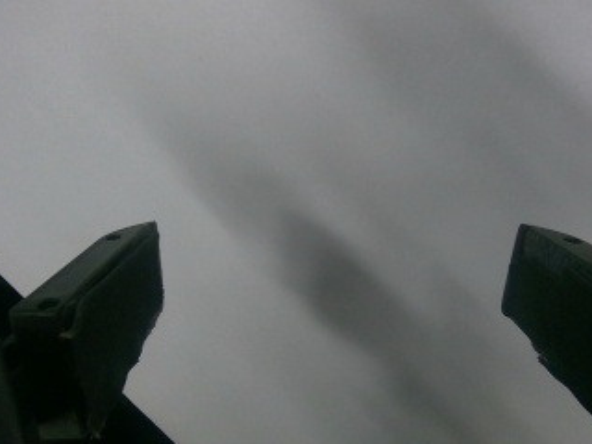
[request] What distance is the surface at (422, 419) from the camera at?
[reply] 0.147m
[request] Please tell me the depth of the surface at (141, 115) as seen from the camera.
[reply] 0.140m
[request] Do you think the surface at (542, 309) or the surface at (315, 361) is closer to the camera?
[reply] the surface at (542, 309)
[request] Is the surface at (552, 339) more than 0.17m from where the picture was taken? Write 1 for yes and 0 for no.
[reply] 0
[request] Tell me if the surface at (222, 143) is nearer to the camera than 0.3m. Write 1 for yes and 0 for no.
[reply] 1
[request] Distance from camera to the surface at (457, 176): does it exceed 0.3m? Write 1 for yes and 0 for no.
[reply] 0
